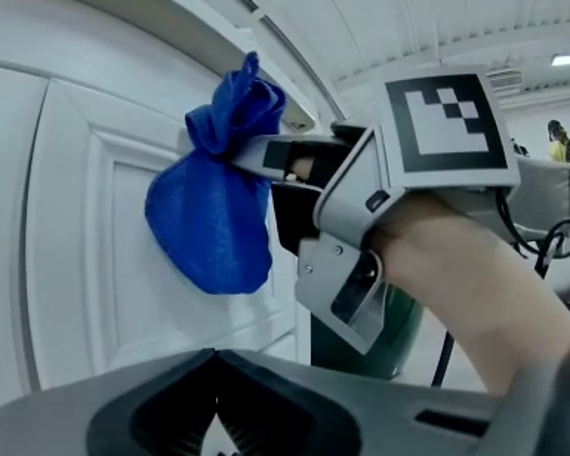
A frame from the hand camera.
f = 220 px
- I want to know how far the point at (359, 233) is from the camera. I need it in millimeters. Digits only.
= 113
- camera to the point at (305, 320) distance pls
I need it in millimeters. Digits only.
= 343
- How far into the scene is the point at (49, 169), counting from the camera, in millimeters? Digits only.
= 78
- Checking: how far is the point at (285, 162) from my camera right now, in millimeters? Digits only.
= 143
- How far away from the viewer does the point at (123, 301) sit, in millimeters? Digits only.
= 112
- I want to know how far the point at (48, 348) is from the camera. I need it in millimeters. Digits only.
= 62
